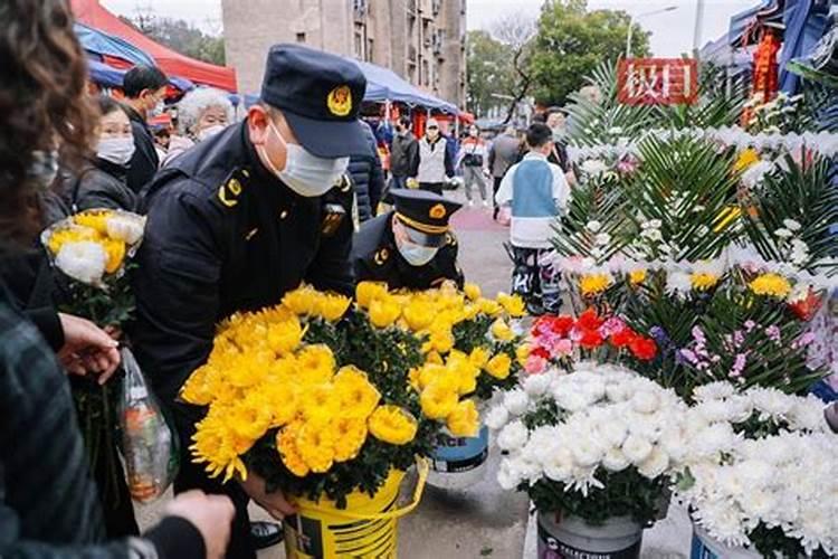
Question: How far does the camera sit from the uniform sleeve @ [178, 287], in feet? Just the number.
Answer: 5.2

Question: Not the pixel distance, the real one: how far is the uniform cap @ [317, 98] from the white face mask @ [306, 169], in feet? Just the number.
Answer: 0.4

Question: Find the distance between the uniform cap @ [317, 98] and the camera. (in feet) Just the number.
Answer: 5.4

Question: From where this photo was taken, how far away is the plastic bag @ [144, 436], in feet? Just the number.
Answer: 5.3

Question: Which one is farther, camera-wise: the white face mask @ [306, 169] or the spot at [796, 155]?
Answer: spot at [796, 155]

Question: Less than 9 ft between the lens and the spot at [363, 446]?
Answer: yes

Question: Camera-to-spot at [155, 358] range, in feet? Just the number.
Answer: 5.3

